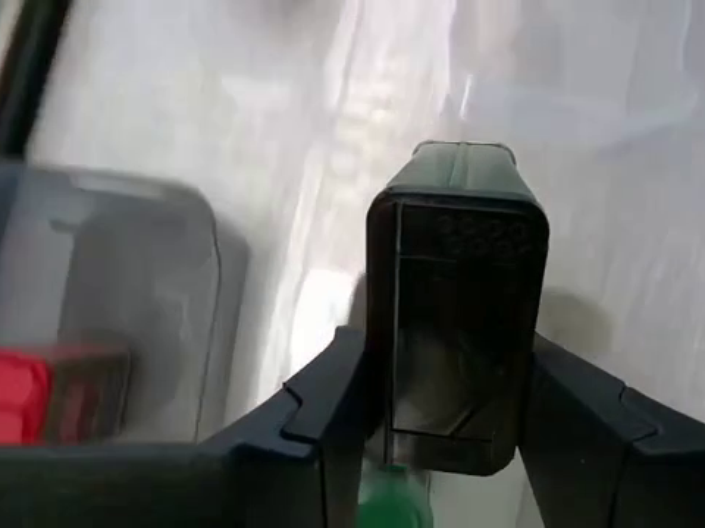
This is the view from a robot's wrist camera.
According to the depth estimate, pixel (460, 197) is 0.07 metres from the camera.
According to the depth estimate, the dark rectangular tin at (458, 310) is 0.08 metres from the camera.
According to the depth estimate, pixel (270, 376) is 0.33 metres from the camera.
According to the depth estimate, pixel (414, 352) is 0.08 metres from the camera.
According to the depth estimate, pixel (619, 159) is 0.32 metres from the camera.
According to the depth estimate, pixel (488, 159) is 0.10 metres from the camera.
